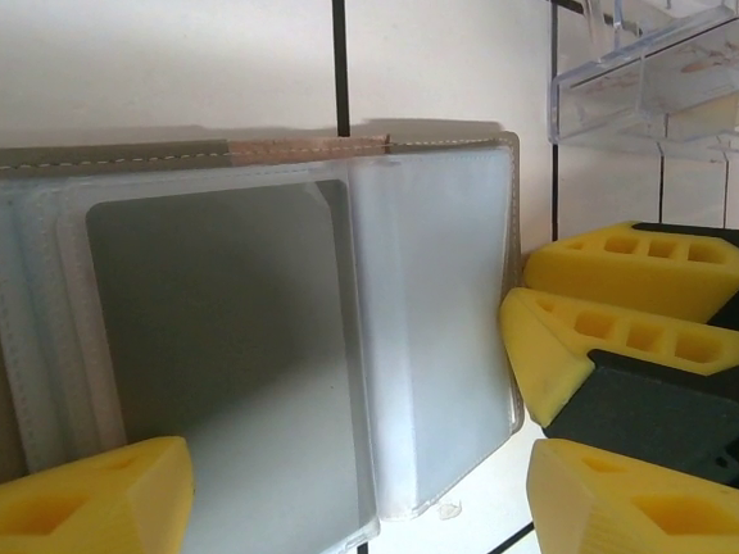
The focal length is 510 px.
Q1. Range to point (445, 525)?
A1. Somewhere near 16.6 cm.

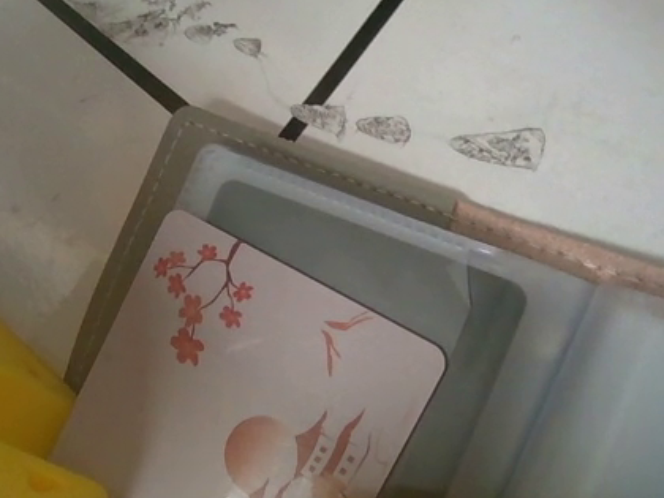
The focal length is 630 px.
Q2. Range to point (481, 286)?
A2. Somewhere near 9.5 cm.

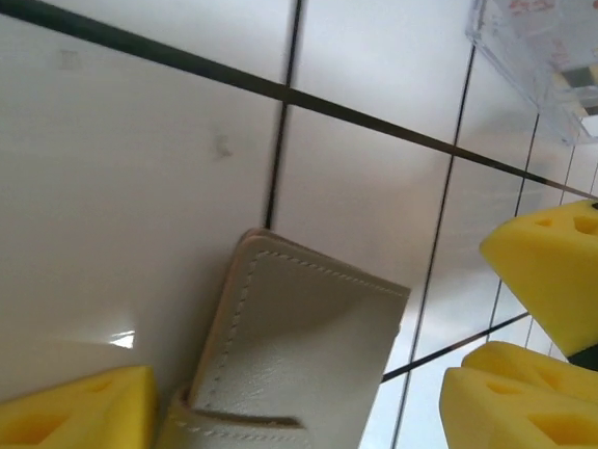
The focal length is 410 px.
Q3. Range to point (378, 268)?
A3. Somewhere near 15.3 cm.

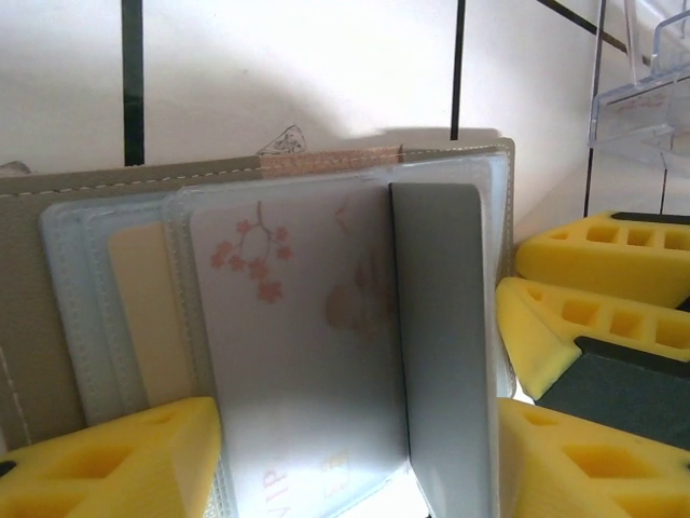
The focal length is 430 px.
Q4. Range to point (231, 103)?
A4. Somewhere near 9.8 cm.

